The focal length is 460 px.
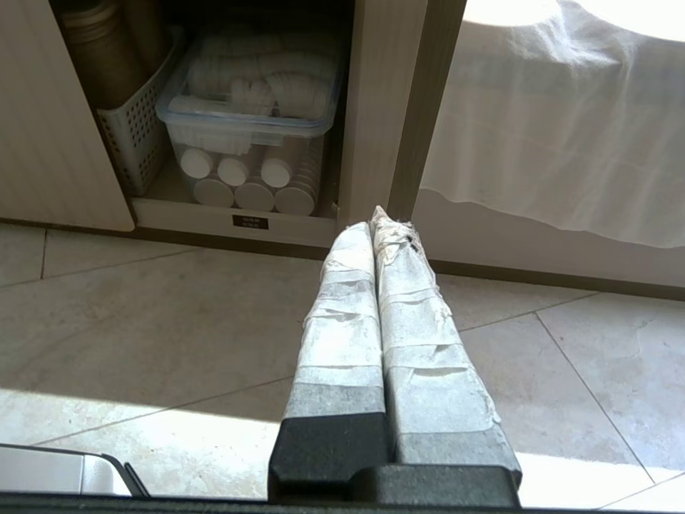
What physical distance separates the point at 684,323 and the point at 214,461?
3.019ft

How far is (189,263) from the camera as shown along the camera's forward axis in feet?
3.07

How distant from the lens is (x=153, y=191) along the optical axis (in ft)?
3.03

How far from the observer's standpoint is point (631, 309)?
3.039 feet

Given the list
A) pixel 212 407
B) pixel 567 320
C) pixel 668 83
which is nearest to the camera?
pixel 668 83

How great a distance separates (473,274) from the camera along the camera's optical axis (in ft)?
3.10

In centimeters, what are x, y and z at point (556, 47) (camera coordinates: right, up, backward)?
(28.3, 27.8, -60.9)

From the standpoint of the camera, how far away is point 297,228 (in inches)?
35.42

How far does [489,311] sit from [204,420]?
559 millimetres

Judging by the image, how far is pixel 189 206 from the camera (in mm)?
889

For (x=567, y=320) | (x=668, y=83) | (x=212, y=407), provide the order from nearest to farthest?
(x=668, y=83) → (x=212, y=407) → (x=567, y=320)

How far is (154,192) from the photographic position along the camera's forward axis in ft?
3.02

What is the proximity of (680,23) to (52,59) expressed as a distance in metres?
0.86

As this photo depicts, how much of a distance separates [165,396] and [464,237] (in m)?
0.60

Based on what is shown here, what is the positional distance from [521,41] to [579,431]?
2.013 feet

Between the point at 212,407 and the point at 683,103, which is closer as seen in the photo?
the point at 683,103

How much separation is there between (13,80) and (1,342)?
44.8 centimetres

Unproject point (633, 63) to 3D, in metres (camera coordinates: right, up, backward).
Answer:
(0.384, 0.254, -0.605)

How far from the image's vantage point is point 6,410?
0.72 metres

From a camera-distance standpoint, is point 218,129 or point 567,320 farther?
point 567,320

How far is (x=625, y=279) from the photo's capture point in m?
0.91

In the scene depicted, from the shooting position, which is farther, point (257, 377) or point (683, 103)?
point (257, 377)

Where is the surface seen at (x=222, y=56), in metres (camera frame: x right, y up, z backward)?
(-0.239, 0.397, -0.906)
